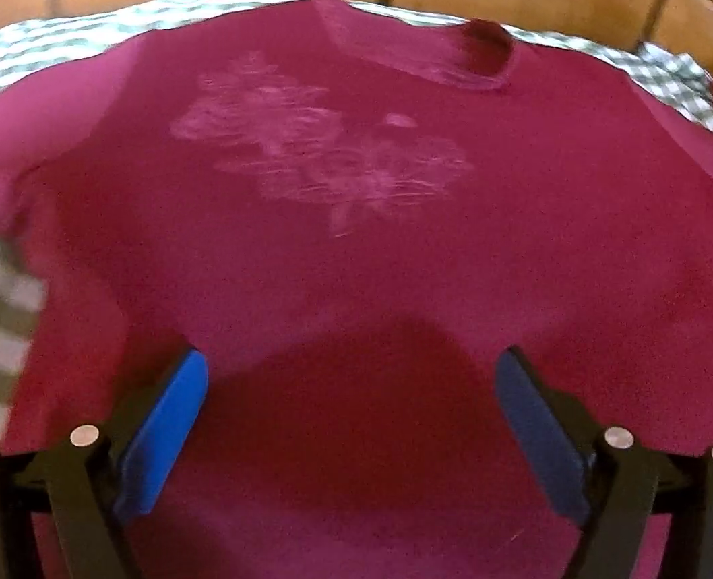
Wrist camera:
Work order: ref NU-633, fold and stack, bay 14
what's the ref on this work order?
NU-633
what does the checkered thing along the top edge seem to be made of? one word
Fabric
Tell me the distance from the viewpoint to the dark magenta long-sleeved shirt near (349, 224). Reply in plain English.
Close to 16.1cm.
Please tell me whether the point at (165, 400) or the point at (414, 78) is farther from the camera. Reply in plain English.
The point at (414, 78) is further away.
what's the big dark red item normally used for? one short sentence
It's worn on the upper body as clothing.
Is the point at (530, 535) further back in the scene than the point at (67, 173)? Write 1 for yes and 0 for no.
0
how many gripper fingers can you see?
Two fingers
